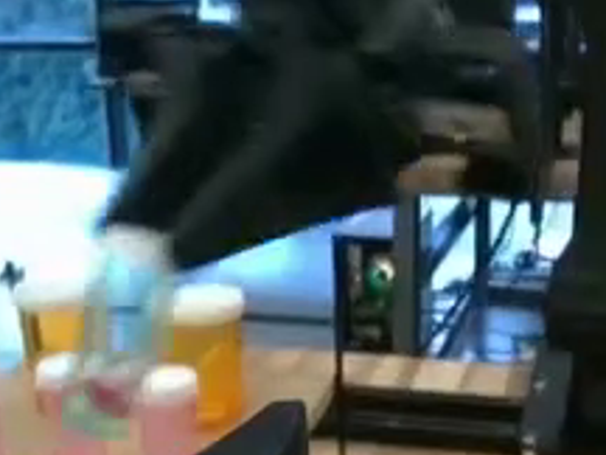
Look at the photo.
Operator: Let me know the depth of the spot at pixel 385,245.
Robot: 105.4 in.
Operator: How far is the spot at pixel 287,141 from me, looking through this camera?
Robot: 11.3 in.
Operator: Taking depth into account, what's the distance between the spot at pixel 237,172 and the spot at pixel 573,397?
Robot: 20.0 in.
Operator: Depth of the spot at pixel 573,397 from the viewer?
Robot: 28.1 in.
